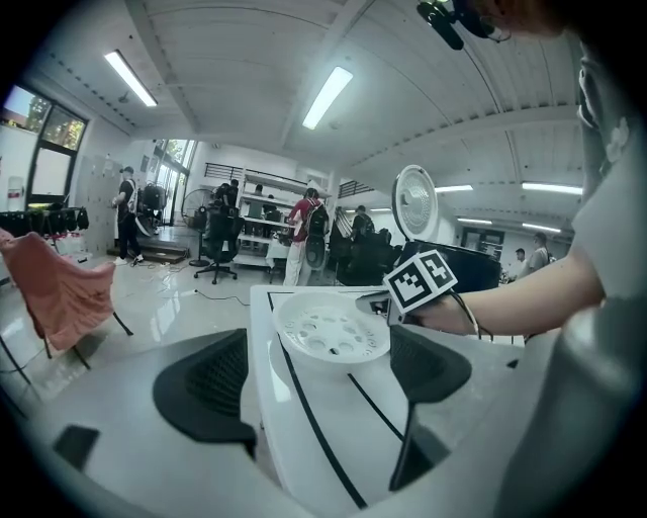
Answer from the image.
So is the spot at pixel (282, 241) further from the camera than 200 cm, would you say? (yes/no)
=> Yes.
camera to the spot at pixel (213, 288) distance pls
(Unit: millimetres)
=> 1829 mm.
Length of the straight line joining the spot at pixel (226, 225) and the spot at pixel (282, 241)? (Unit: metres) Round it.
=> 1.06 m.
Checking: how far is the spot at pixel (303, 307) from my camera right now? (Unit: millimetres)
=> 333 mm.
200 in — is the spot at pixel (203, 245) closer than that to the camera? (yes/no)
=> Yes.
